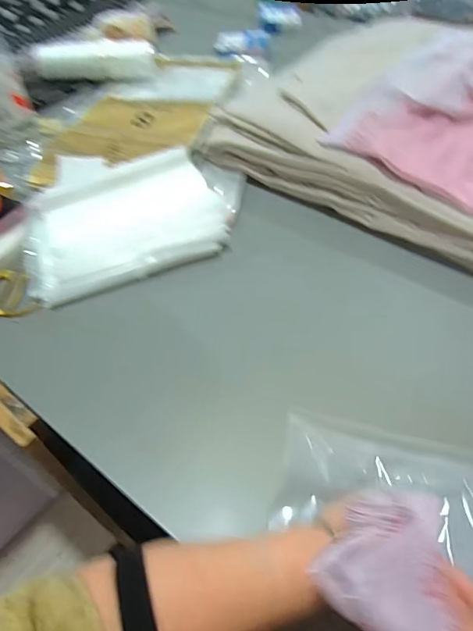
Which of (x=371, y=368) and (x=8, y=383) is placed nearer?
(x=8, y=383)

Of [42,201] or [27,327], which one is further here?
[42,201]

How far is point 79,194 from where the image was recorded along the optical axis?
2.084 ft

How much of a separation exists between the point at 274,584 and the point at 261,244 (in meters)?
0.430

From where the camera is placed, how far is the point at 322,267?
0.629 m

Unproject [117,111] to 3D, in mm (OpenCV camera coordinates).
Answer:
(-217, -373, 797)

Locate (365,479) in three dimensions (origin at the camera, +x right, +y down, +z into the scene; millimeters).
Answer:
(118, 150, 399)

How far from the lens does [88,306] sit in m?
0.545

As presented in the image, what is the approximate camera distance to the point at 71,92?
906 millimetres

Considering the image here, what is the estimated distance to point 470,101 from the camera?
0.690 meters

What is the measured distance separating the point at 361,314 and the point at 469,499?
295 millimetres

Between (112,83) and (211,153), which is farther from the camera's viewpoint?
(112,83)

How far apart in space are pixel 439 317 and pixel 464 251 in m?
0.094

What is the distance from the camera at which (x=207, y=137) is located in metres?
0.751

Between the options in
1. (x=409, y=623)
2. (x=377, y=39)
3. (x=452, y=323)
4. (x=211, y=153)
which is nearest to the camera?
(x=409, y=623)

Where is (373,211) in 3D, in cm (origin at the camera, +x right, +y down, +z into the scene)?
(19.0, -14.4, 60.4)

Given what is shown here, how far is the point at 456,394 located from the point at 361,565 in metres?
0.430

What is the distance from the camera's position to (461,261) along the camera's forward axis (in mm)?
567

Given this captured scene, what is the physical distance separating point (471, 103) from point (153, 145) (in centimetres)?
52.5

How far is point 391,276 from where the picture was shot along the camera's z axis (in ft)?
2.013

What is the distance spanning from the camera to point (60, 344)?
0.531 m

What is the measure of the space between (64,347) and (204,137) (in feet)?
1.454

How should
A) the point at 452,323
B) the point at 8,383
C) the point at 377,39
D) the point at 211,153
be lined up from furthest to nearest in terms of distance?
the point at 377,39, the point at 211,153, the point at 452,323, the point at 8,383
